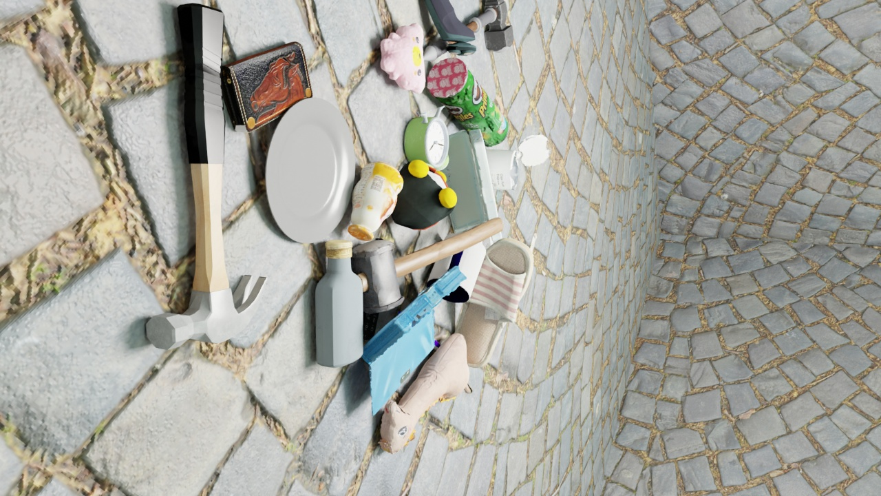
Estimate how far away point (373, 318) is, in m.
0.933
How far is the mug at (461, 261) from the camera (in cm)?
109.6
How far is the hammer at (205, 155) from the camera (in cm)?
63.0
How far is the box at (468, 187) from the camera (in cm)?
111.5
